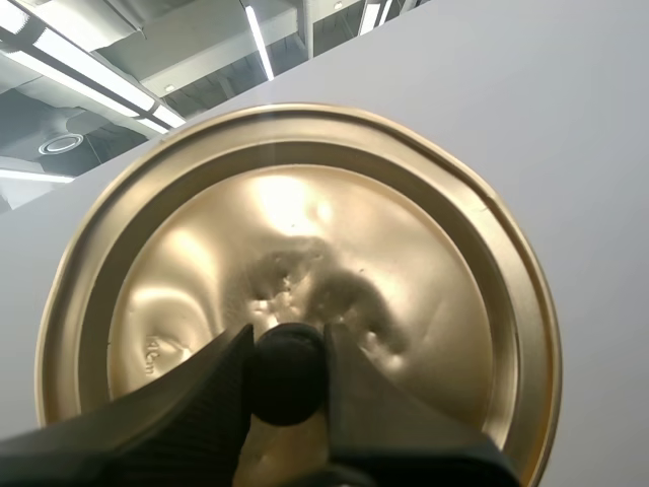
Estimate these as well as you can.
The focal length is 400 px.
Input: Depth estimate for the surface at (213,21), please.
Options: 1.98 meters | 1.27 meters | 0.82 meters
Output: 1.27 meters
Input: What depth would a depth sensor at the camera report for the surface at (608,218)?
Options: 1.36 meters | 0.36 meters | 0.70 meters | 2.62 meters
Output: 0.36 meters
Input: How long would a straight line from the surface at (608,218) to the surface at (571,24) be?
Options: 0.12 meters | 0.07 meters | 0.04 meters | 0.22 meters
Output: 0.22 meters
Input: At what distance from the camera does the surface at (229,66) appear?
Options: 1.56 meters | 0.71 meters
Output: 1.56 meters
Input: distance the surface at (213,21) and the surface at (525,27)
Options: 0.71 meters | 1.15 meters
Output: 1.15 meters
Input: Where along the depth axis is the surface at (525,27), counting from the camera?
Options: 0.78 meters | 1.44 meters | 0.42 meters
Output: 0.42 meters
Input: Estimate, in the real 3D scene, the distance from the surface at (229,66) to the surface at (573,280).
Options: 1.54 meters | 1.03 meters
Output: 1.54 meters
Input: From the viewpoint of this shot, is the surface at (573,280) under 0.2 meters away?
Options: Yes | No
Output: No
